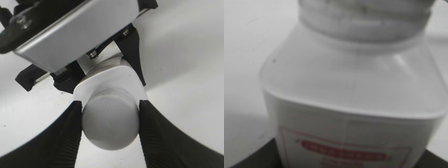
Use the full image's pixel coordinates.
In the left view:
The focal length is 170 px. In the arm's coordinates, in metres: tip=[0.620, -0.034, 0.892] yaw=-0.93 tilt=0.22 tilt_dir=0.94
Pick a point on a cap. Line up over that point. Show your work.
Cap: pixel (109, 122)
Spot straight below the gripper: (111, 113)
Gap right in the image ≈ 0.000 m
Gap up in the image ≈ 0.000 m
Image right, in the arm's axes = (cos(yaw), sin(yaw)) = (cos(-0.93), sin(-0.93)) = (0.598, -0.802)
Image up, in the arm's axes = (-sin(yaw), cos(yaw)) = (0.802, 0.598)
Move = gap right * image right + gap up * image up = 0.000 * (0.598, -0.802) + 0.000 * (0.802, 0.598) = (0.000, 0.000) m
Goal = tip + move = (0.620, -0.034) + (0.000, 0.000) = (0.620, -0.034) m
Length of the move = sqrt(0.000^2 + 0.000^2) = 0.000 m
Lined up before the move (within 0.02 m)? 0.000 < 0.02, so yes
